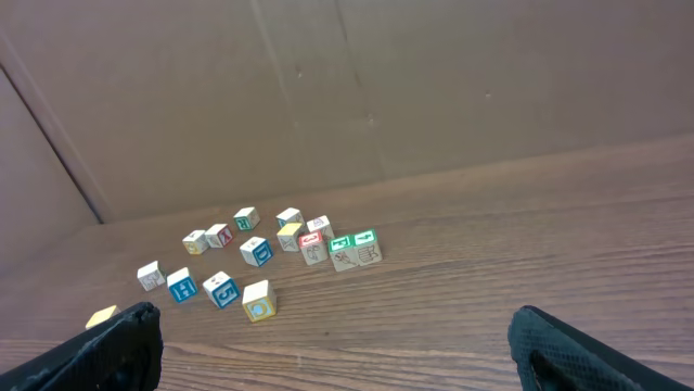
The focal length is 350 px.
1. How far from the tips of my gripper is the green cubes at (356, 247)? A rough figure will do. Answer in a sentence.
Right now, the green cubes at (356, 247) is 335 mm from the gripper tips.
